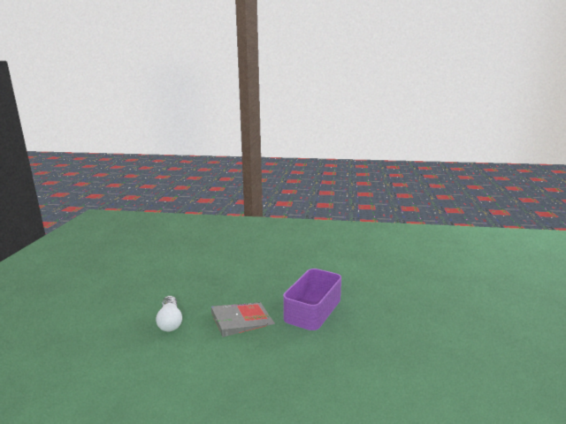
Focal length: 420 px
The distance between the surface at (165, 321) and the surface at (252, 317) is 9.6 cm.
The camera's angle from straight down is 70 degrees.
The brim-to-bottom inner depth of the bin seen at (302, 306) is 3.0 cm.
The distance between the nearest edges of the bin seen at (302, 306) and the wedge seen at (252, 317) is 1.1 cm.
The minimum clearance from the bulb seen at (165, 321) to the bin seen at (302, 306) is 11.3 cm.
